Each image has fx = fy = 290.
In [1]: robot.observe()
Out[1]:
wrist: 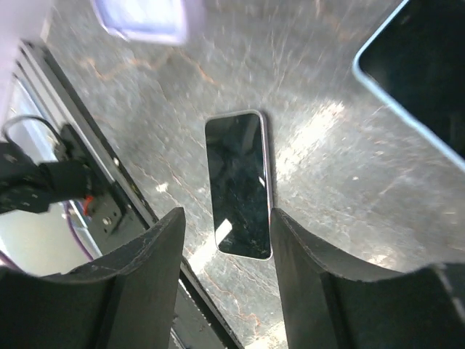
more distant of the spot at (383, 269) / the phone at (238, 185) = phone at (238, 185)
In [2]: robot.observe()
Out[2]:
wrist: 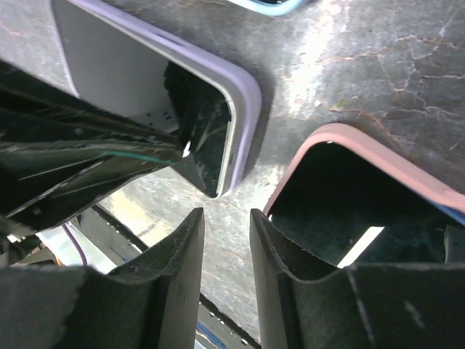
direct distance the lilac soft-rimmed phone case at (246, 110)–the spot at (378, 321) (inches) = 4.0
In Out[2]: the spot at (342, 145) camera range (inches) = 4.1
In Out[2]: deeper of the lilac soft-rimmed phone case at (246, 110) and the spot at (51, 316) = lilac soft-rimmed phone case at (246, 110)
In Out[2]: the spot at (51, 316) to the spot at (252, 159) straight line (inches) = 5.0
